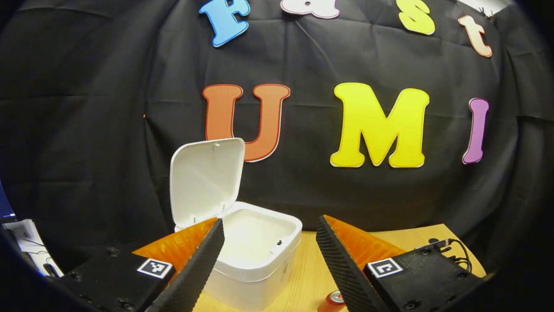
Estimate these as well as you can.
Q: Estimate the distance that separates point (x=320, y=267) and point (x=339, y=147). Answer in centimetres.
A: Estimated: 43.7 centimetres.
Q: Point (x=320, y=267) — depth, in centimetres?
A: Close to 51.8 centimetres.
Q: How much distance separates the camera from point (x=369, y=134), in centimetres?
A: Approximately 55.6 centimetres.
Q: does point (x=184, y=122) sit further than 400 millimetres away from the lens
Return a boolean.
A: true
